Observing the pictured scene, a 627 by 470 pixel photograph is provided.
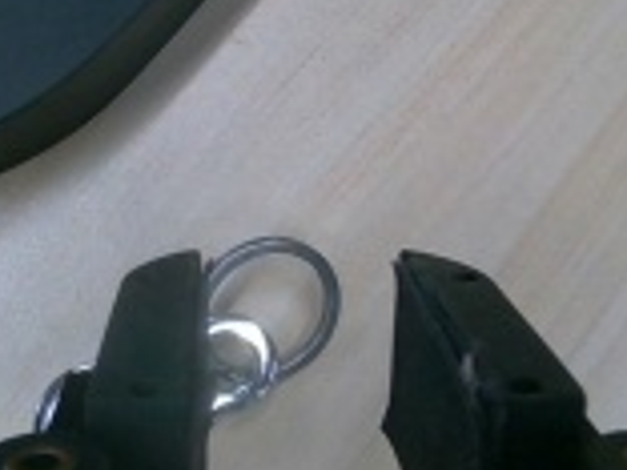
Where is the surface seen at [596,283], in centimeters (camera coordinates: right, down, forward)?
(5.7, 1.0, 18.4)

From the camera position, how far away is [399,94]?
0.602 ft

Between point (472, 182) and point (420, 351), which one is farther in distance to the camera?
point (472, 182)

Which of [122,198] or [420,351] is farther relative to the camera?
[122,198]

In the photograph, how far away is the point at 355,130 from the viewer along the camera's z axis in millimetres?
181

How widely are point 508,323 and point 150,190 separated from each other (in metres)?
0.101

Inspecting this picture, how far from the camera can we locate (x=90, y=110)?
0.549 ft

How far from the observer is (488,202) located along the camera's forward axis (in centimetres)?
18.3

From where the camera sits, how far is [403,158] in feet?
0.597

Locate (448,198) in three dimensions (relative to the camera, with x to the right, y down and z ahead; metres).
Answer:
(0.027, -0.007, 0.182)

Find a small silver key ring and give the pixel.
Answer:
(275, 307)

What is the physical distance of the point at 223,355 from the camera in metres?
0.169

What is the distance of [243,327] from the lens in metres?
0.171

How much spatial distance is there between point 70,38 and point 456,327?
11.9cm

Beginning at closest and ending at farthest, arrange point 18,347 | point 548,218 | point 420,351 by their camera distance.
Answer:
point 420,351
point 18,347
point 548,218

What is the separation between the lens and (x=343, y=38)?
18.3 centimetres

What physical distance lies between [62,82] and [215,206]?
0.137 feet
